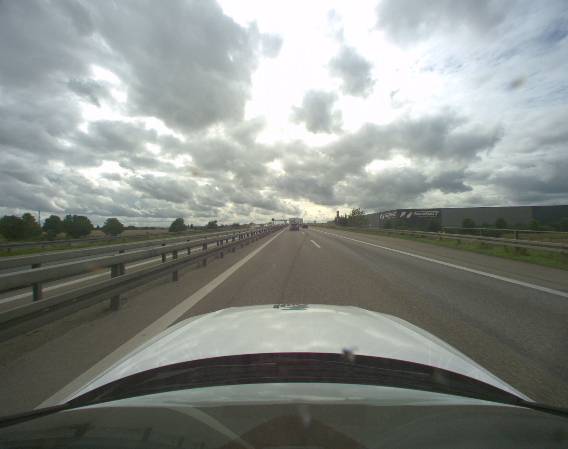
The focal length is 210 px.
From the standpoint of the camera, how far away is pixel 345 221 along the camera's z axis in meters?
64.3

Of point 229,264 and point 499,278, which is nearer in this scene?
point 499,278

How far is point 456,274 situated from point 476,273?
0.62 metres

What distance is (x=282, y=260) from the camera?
347 inches

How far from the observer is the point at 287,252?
11194 mm

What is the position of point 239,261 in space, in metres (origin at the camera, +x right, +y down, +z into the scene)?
(-1.96, 1.53, 8.58)

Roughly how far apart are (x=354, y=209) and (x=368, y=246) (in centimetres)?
4982

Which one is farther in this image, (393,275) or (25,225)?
(25,225)

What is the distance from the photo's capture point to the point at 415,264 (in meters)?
7.51

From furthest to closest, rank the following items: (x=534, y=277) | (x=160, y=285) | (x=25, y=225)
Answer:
(x=25, y=225) > (x=534, y=277) > (x=160, y=285)

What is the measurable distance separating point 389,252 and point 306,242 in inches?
290

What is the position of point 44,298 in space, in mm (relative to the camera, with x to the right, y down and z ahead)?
(-5052, 1548, 4409)

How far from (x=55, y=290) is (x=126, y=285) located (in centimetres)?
323

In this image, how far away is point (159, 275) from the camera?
15.3 ft

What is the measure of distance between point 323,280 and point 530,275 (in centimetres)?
581

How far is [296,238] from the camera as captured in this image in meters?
21.8

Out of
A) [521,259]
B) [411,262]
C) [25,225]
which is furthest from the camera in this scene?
[25,225]

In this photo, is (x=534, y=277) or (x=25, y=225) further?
(x=25, y=225)

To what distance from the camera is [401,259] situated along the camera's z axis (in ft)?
28.4

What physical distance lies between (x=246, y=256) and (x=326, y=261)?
378cm

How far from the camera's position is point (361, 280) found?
545cm

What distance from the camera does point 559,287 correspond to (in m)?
4.78

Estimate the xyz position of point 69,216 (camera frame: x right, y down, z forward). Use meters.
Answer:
(-75.93, -2.18, 73.75)
